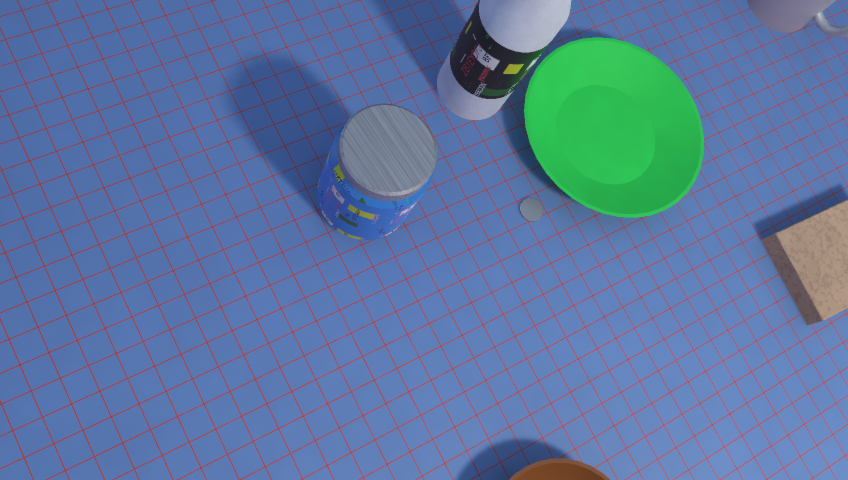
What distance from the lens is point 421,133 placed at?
0.578 metres

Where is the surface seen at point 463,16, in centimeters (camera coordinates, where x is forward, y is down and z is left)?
(73.4, -19.3, -3.4)

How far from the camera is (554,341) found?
66.7 cm

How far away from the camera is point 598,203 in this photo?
691mm

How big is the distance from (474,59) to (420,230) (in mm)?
138

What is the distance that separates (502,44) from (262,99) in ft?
0.645

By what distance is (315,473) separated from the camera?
594 mm

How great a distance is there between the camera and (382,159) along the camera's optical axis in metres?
0.566

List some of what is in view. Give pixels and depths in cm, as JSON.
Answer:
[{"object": "jar", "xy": [376, 171], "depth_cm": 56.2}]

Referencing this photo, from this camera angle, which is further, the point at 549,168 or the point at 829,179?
the point at 829,179

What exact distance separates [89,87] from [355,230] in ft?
0.742

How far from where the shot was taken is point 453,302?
656 mm

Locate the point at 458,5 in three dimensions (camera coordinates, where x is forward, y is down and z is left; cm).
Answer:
(73.6, -20.3, -3.0)

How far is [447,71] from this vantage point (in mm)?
678

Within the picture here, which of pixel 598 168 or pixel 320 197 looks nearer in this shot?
pixel 320 197

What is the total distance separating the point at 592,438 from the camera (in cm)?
65.2

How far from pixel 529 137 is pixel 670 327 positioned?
0.194 metres

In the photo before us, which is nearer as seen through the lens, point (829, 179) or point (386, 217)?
point (386, 217)
